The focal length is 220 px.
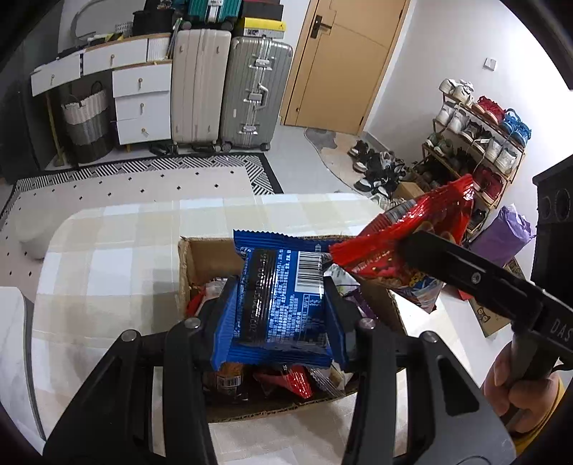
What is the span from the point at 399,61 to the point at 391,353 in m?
3.158

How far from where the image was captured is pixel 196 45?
958mm

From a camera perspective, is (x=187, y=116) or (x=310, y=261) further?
(x=187, y=116)

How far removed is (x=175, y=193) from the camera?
126.4 cm

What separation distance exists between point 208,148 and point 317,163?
0.919 meters

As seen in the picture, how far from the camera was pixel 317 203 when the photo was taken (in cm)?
55.3

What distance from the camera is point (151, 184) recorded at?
127.0 centimetres

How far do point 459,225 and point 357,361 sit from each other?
0.356 feet

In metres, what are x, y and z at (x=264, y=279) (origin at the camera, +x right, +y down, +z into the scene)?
(-0.010, 0.032, 0.125)

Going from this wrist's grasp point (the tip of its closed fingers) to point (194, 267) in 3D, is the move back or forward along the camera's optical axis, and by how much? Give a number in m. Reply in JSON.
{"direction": "forward", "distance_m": 0.141}

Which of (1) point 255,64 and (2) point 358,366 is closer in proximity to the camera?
(2) point 358,366

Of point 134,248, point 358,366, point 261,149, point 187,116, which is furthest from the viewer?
point 261,149

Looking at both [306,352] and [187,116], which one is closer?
[306,352]

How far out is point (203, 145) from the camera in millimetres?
1599

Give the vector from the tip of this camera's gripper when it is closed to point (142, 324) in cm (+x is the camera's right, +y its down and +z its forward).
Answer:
(-20.6, 11.4, 12.5)

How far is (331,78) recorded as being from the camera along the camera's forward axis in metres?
2.024

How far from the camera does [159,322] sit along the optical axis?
0.880 ft

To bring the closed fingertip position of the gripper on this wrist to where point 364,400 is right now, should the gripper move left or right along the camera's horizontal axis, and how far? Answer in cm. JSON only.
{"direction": "right", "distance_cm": 2.4}

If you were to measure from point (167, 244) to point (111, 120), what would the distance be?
5.541 feet

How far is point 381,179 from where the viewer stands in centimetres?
172.7

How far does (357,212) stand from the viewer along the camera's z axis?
22.29 inches

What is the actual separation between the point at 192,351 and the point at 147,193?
143.6cm

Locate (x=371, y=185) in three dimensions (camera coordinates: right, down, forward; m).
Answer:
(0.744, -0.328, 1.692)

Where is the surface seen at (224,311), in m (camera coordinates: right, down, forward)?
(-0.025, 0.038, 0.089)

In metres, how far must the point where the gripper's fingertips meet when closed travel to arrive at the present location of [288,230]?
0.331

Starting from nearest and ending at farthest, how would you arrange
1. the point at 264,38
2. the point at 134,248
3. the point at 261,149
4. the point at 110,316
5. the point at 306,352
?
the point at 306,352 < the point at 110,316 < the point at 134,248 < the point at 264,38 < the point at 261,149

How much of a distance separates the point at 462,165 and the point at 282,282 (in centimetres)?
201.9
